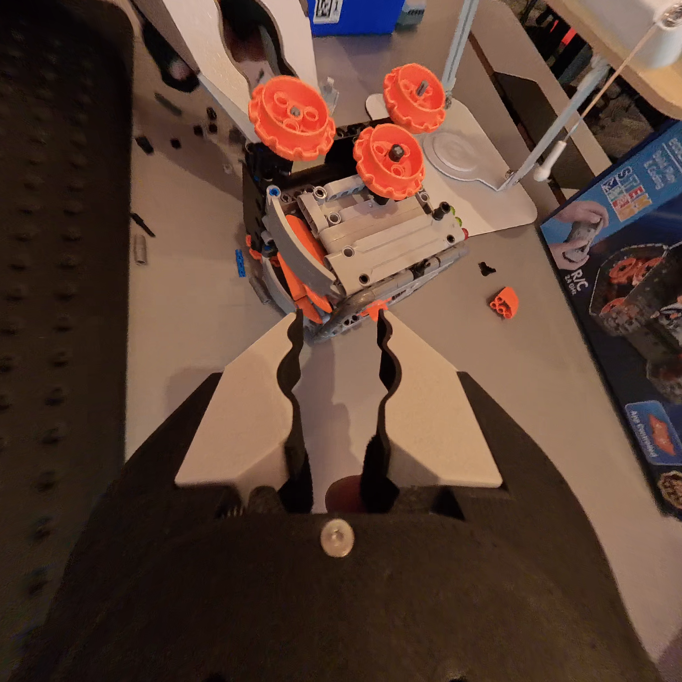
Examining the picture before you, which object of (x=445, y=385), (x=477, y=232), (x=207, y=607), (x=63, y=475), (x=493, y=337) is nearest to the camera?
(x=207, y=607)

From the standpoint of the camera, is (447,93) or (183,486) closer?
(183,486)

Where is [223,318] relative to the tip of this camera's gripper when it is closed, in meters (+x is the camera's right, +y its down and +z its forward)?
(-0.090, -0.003, 0.065)

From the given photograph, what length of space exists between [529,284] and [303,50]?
11.58 inches

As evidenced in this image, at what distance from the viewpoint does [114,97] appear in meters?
0.244

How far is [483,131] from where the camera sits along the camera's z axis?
0.405 m

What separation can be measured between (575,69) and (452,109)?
8.066ft

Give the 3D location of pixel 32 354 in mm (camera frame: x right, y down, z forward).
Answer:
(-175, 8, 162)

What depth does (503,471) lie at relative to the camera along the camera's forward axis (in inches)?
2.53

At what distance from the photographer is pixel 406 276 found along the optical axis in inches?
5.96

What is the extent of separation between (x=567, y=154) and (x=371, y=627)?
625mm

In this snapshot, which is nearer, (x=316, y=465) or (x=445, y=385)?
(x=445, y=385)

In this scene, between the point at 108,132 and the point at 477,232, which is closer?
the point at 108,132

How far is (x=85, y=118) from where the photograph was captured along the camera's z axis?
224mm

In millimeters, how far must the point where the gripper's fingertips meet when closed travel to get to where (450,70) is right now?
369

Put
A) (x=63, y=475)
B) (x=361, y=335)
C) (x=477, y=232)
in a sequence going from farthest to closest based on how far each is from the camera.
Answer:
(x=477, y=232) > (x=361, y=335) > (x=63, y=475)

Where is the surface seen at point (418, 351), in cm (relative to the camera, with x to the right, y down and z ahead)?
(2.8, 0.4, 10.3)

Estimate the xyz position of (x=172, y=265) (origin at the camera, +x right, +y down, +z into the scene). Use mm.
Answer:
(-130, -59, 222)

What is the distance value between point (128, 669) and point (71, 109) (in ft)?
1.127

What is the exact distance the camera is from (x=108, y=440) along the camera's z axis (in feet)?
0.537

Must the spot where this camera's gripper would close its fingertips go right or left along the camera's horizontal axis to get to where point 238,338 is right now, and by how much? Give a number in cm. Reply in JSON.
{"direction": "left", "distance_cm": 7.8}

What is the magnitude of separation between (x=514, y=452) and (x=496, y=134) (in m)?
0.504

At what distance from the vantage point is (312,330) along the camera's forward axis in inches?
8.17

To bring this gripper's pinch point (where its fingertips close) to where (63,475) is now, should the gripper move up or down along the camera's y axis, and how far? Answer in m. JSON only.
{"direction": "down", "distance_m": 0.084}

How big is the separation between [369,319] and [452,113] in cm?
34.8

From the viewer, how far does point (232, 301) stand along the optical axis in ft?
0.735

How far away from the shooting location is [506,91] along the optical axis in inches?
18.29
